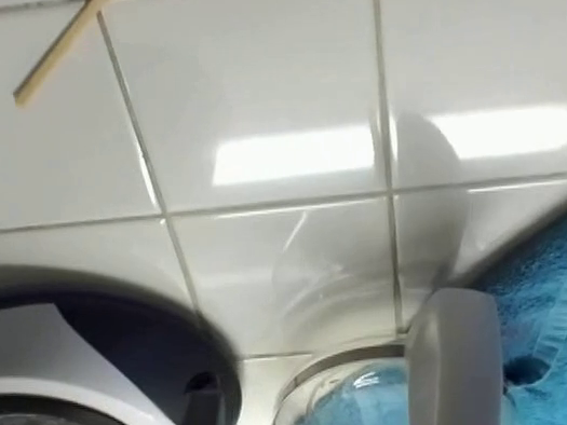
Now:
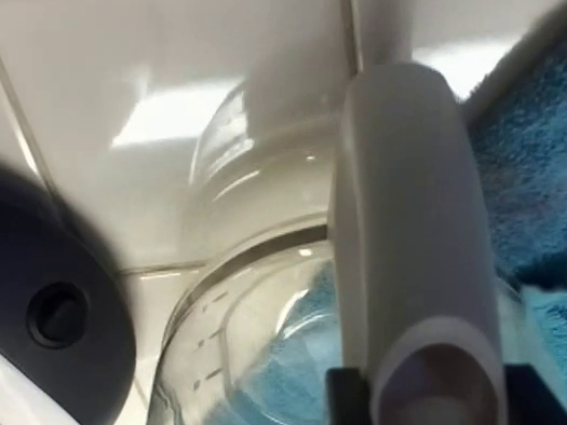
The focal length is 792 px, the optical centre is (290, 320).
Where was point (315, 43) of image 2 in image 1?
[374, 242]
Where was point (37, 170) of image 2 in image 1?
[191, 304]
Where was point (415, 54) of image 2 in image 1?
[434, 252]
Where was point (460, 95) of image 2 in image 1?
[462, 270]
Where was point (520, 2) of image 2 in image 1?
[499, 225]
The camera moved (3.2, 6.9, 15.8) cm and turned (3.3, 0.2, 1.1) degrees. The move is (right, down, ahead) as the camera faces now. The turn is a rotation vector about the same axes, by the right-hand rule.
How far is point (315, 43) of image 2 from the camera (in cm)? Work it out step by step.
Match in image 1: (374, 242)
Lens distortion: small
With the camera's turn undone = (374, 242) rotated by (-3.3, -0.2, -1.1) degrees = (370, 286)
Shift in y = 286 - 43 = 243 px
Pixels from centre = 286 - 320 = -34 px
Depth = (focal length * move down - pixels from centre * move ahead) / shift = (792 * 6.9 - (-34) * 15.8) / 243 = (5464.8 - (-537.2)) / 243 = 6002 / 243 = 24.7 cm
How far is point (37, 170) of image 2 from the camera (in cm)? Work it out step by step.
Match in image 1: (191, 304)
Lens distortion: small
With the camera's turn undone = (191, 304) rotated by (-3.3, -0.2, -1.1) degrees = (188, 352)
Shift in y = 352 - 170 = 182 px
Pixels from centre = 352 - 320 = 32 px
Depth = (focal length * move down - pixels from centre * move ahead) / shift = (792 * 6.9 - 32 * 15.8) / 182 = (5464.8 - 505.6) / 182 = 4959.2 / 182 = 27.2 cm
